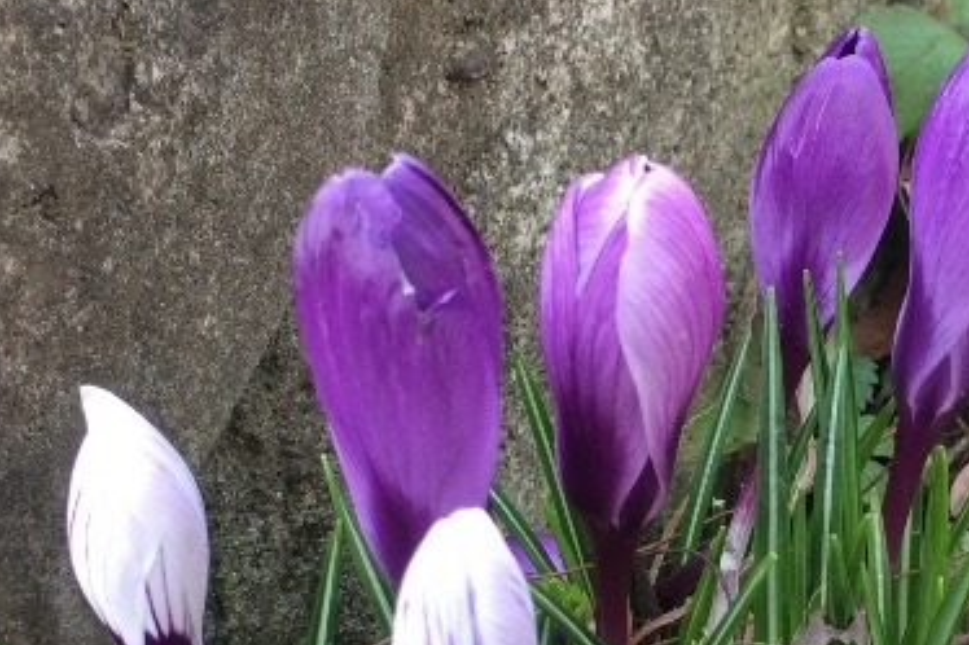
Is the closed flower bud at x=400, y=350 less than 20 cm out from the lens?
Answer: No.
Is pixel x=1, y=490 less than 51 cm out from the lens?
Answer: Yes.
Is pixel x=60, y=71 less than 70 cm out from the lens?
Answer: Yes.
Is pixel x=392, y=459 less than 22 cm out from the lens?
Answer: No.
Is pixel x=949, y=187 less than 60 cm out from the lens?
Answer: Yes.
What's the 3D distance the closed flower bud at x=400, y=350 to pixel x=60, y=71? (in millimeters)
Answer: 95 mm.
